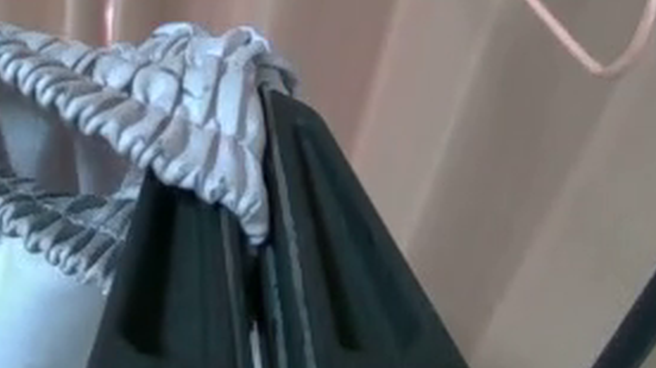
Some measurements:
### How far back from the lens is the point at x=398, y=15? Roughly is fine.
The point at x=398, y=15 sits about 661 mm away.

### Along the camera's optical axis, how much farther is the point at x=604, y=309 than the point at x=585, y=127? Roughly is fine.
My estimate is 106 mm.

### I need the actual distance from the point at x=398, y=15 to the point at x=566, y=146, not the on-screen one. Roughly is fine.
Best guess: 176 mm.

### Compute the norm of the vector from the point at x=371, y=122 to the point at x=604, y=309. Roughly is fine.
276 mm

